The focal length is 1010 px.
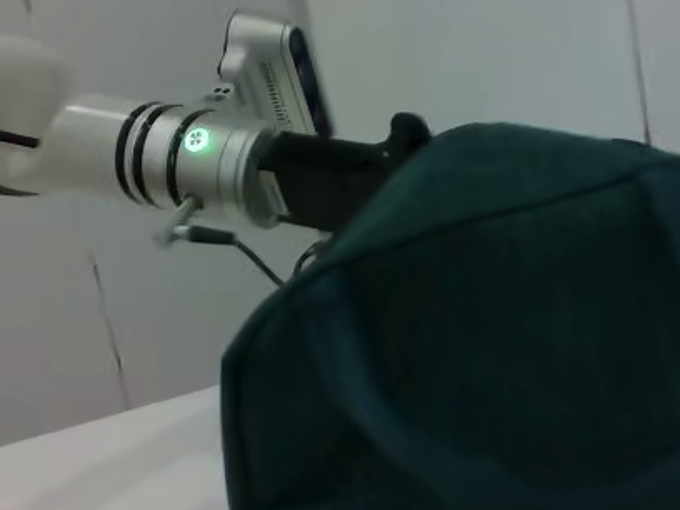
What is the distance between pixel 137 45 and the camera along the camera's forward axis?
136.5cm

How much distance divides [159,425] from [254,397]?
17.72 inches

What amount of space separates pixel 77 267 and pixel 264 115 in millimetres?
892

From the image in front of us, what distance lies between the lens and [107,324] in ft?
4.722

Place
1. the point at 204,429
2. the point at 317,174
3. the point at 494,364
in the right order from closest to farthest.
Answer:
1. the point at 494,364
2. the point at 317,174
3. the point at 204,429

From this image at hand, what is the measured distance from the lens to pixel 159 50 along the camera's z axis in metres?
1.370

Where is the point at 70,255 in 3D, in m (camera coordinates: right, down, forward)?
(-0.370, 0.001, 1.412)

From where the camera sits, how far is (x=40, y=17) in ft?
4.399

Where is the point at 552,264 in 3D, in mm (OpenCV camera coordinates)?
(64, 3, 302)

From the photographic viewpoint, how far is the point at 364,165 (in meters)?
0.501

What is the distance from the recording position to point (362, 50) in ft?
3.706

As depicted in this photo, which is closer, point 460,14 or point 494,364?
point 494,364

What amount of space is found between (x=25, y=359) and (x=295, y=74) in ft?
3.208

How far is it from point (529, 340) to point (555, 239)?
0.104ft

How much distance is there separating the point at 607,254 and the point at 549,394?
4.6cm

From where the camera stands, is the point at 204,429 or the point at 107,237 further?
the point at 107,237

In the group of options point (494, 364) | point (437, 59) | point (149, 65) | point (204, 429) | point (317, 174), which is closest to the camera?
point (494, 364)

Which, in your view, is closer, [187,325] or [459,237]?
[459,237]

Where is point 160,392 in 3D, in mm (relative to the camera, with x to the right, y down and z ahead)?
(-257, 198, 1472)

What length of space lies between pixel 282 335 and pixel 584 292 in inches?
3.71

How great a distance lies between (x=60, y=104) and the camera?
57.3 centimetres

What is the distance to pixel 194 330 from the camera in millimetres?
1462

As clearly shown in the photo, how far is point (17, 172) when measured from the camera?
57.3 cm
